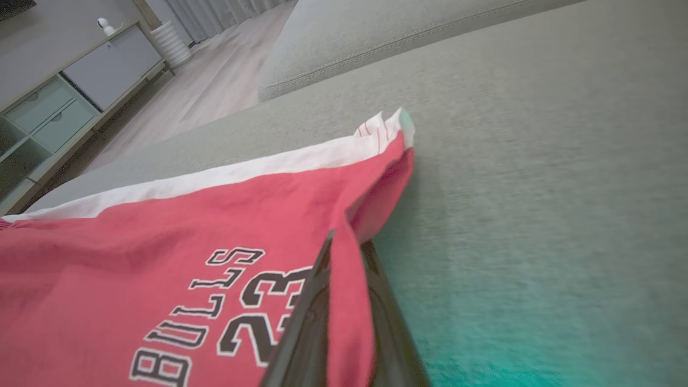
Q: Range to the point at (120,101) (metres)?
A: 1.957 m
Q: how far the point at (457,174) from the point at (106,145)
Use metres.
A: 2.505 m
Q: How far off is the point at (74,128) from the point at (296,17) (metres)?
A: 1.969 m
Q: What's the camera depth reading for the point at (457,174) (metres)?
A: 0.123 m
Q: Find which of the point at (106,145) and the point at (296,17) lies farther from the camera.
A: the point at (106,145)
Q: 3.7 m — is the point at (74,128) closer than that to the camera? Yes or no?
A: yes
